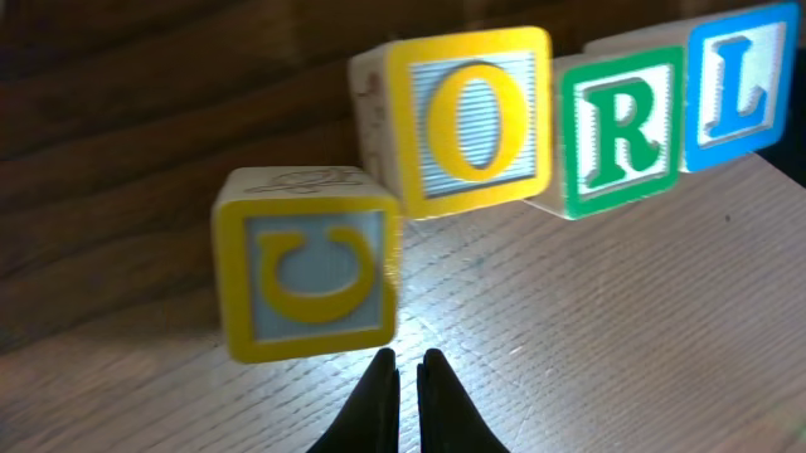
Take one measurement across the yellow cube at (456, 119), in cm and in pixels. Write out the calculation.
Physical span ≈ 2.9 cm
Edge pixels: (446, 35), (468, 208)
Span in the image = √((468 - 446)² + (208 - 35)²) = 174 px
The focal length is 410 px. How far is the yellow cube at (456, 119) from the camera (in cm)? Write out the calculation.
Depth = focal length × physical span / span in the image = 410 × 2.9 / 174 = 6.8 cm
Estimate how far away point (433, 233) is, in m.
0.108
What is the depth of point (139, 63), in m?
0.077
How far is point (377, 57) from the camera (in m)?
0.067
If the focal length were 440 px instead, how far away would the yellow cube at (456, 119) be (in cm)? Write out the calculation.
Depth = focal length × physical span / span in the image = 440 × 2.9 / 174 = 7.3 cm
